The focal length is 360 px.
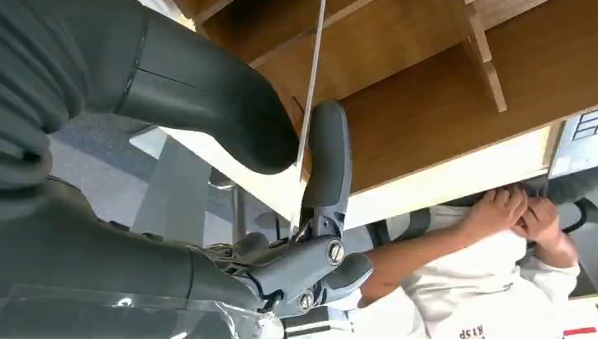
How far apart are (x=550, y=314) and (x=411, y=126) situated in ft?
3.189

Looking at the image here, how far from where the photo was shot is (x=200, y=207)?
142.7 centimetres

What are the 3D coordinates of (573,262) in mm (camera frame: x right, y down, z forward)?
(716, 243, 919)

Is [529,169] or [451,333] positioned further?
[451,333]

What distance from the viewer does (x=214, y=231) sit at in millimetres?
2507

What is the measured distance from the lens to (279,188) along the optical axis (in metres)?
0.466

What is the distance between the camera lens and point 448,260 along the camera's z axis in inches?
33.79

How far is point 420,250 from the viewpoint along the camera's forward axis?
0.780 m

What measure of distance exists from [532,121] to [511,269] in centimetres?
87.8

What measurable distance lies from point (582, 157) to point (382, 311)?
1.647 feet

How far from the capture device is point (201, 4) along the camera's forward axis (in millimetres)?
164

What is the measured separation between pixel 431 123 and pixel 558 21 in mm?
85

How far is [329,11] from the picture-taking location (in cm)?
15.5

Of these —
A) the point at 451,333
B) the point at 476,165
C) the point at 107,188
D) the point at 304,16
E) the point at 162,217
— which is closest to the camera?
the point at 304,16

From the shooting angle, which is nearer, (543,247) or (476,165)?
(476,165)

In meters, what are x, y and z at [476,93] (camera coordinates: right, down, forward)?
(0.095, -0.040, 0.191)

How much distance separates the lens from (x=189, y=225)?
1.339 m
